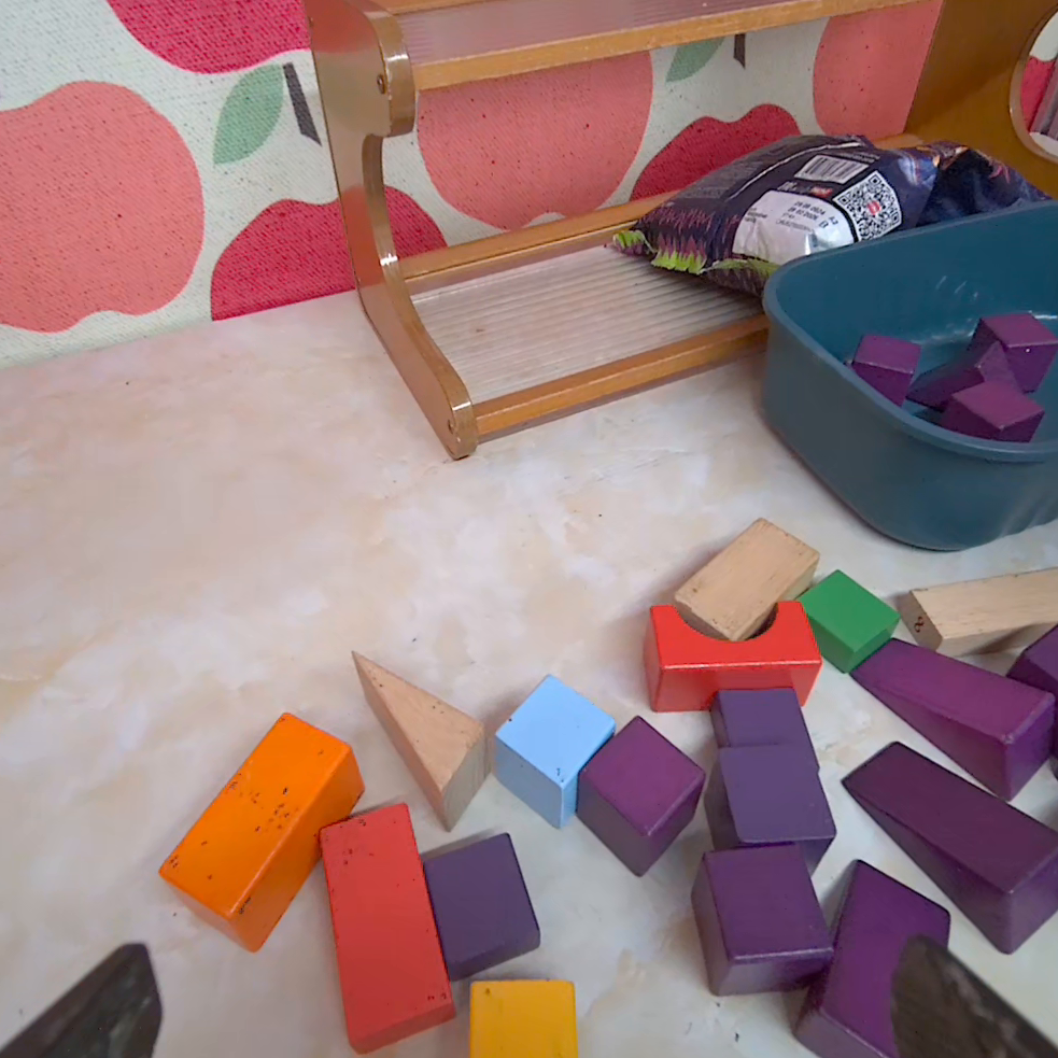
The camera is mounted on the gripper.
If a ripple spread out evenly in all directions from the camera, which object would it pass first, the purple brick at pixel column 991, row 857 or the barcode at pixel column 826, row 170?
the purple brick
Pushing the barcode rightward: does that bring it nearer the image centre?
no
A scan reads the image's pixels row by row starting from the bottom. Which does it reach first, the barcode or the purple brick at pixel column 991, row 857?
the purple brick
If a depth cutoff kept only the closer of the barcode and the purple brick at pixel column 991, row 857, would the barcode be kept?
no
Suppose the image is rotated 180 degrees. Which of the purple brick at pixel column 991, row 857 or the barcode would end up nearer the bottom edge?
the barcode
